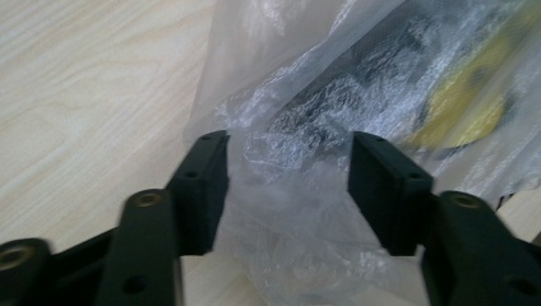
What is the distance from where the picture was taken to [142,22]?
6.82 inches

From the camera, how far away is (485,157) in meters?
0.163

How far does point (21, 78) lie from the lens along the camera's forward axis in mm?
163

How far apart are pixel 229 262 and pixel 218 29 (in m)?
0.143

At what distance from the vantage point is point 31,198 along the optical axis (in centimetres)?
15.5

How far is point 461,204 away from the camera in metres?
0.069

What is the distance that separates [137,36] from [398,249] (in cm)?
18.2

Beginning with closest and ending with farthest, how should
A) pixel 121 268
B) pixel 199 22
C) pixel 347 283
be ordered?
pixel 121 268 < pixel 347 283 < pixel 199 22

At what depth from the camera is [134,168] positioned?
0.528ft

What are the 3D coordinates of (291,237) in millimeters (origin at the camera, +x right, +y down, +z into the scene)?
(12, 47, 155)

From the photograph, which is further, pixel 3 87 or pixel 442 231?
pixel 3 87

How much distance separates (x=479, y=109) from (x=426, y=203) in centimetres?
13.2

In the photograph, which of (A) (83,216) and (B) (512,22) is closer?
(A) (83,216)

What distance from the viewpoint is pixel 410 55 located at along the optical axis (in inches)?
6.65

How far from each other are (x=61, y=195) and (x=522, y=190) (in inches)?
11.00

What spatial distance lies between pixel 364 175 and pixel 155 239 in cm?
6.7

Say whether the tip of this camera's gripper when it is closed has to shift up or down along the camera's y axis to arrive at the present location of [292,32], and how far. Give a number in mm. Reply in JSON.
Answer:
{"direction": "up", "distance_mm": 77}

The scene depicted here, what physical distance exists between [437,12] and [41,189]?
0.260m

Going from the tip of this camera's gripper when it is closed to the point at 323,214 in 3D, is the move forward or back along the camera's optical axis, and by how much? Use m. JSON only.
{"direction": "forward", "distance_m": 0.047}

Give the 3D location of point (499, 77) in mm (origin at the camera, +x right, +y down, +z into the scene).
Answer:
(143, -48, 172)

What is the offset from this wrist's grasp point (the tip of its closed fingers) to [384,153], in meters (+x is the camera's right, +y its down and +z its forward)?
(0.026, -0.002, -0.025)

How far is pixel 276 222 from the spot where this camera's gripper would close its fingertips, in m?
0.058

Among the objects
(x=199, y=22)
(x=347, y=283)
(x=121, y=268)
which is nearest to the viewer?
(x=121, y=268)

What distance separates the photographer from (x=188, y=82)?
0.170m

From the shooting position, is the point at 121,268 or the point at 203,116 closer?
the point at 121,268

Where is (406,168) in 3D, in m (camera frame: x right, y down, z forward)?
(0.039, 0.004, 0.078)

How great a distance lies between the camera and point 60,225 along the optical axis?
154 millimetres
